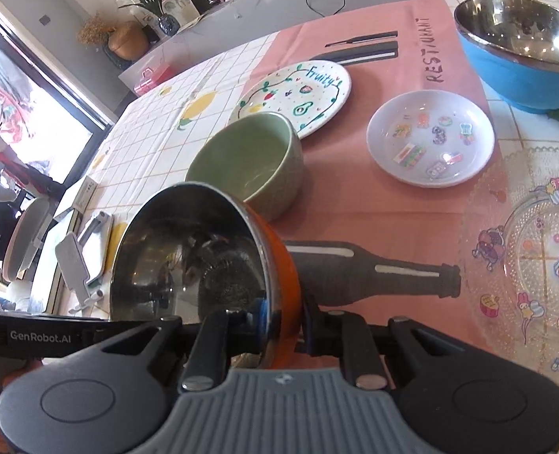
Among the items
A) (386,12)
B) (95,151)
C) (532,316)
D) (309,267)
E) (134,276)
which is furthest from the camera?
(95,151)

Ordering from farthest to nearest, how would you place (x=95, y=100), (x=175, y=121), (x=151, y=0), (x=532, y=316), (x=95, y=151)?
1. (x=95, y=151)
2. (x=95, y=100)
3. (x=151, y=0)
4. (x=175, y=121)
5. (x=532, y=316)

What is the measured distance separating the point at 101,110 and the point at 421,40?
107.31 inches

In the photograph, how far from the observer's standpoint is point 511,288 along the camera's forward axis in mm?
124

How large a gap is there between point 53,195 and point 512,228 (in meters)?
1.55

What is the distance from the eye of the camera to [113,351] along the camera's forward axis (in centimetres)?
6.6

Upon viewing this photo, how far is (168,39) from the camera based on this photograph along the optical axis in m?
1.67

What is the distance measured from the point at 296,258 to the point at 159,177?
255 mm

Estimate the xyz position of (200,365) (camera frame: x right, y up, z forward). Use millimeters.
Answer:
(-18, -32, 61)

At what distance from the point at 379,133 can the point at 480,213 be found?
0.327 ft

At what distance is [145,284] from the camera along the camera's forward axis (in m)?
0.17

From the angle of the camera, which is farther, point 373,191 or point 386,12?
point 386,12

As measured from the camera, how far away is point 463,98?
18.3 cm

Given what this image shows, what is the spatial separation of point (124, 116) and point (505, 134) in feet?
2.62

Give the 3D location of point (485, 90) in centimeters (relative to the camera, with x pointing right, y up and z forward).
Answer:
(18.1, 12.2, 19.5)

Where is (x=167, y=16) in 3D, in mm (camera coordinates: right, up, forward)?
(-790, 1467, 1571)

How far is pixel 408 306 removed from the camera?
0.15 m

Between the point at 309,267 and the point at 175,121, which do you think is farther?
the point at 175,121

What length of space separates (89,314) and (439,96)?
0.45 m

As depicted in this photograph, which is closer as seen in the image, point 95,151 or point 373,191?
point 373,191

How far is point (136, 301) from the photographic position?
165 millimetres

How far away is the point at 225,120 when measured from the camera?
0.36 meters

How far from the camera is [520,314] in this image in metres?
0.11
